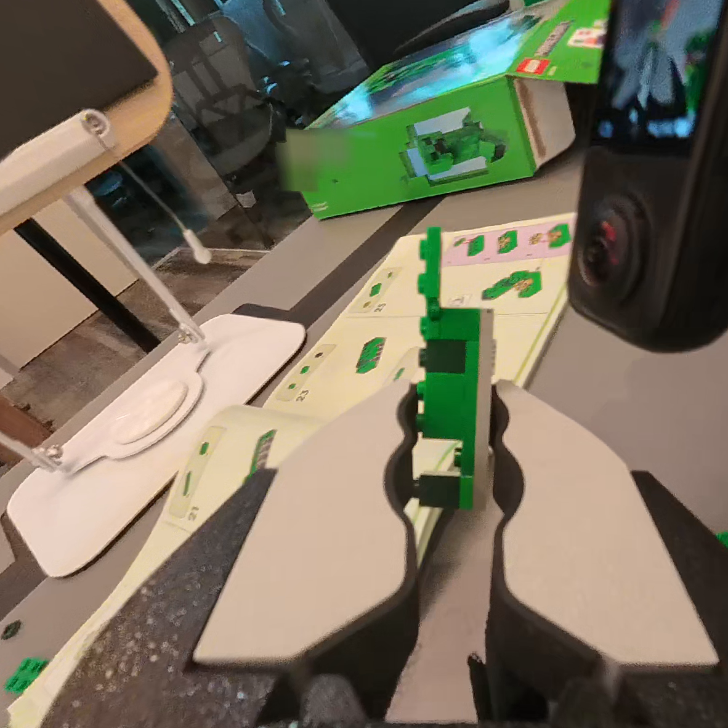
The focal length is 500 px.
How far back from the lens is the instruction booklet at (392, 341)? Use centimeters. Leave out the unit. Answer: 33
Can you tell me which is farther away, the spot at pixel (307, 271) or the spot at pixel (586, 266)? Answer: spot at pixel (307, 271)
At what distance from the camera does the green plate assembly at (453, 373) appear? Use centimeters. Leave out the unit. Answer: 12
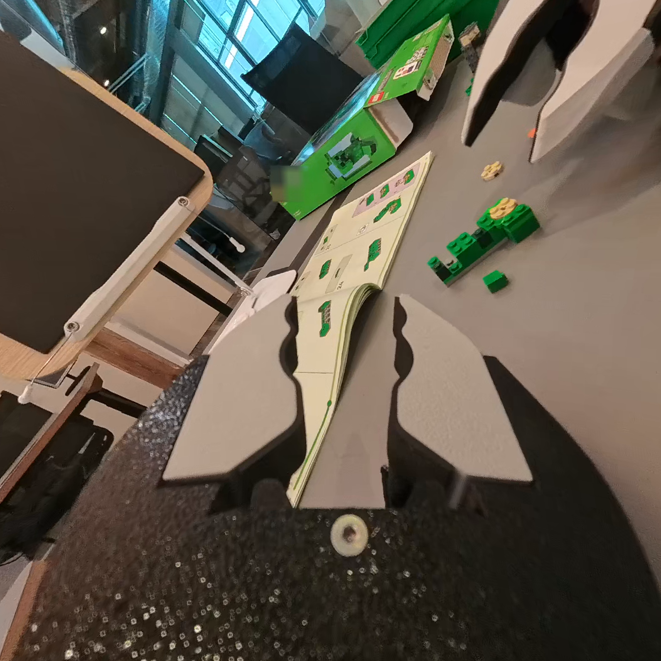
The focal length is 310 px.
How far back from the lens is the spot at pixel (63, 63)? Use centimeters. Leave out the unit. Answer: 259
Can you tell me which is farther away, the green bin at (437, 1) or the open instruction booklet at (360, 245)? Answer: green bin
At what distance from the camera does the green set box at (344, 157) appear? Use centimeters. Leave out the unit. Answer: 47
